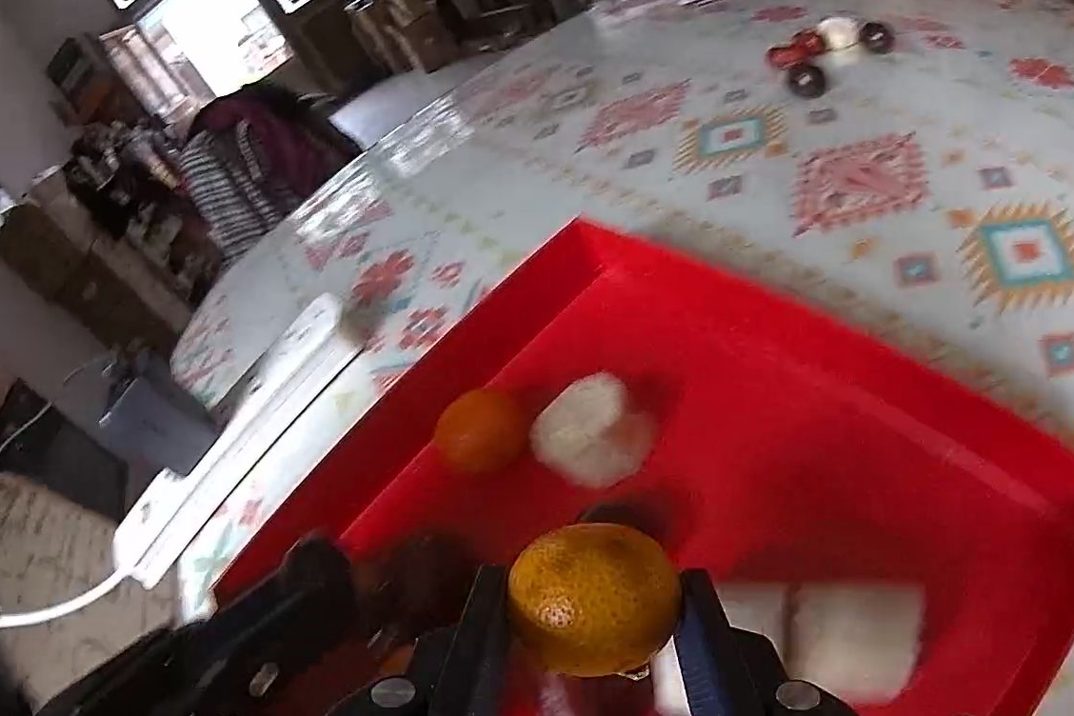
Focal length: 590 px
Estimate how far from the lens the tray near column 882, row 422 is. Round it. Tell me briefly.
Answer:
Measured from the camera, the tray near column 882, row 422 is 17 cm away.
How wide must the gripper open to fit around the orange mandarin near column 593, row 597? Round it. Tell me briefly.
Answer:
The physical width of the orange mandarin near column 593, row 597 comes out to 3 cm.
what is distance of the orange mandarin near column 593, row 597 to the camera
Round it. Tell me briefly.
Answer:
The orange mandarin near column 593, row 597 has a depth from the camera of 10 cm.
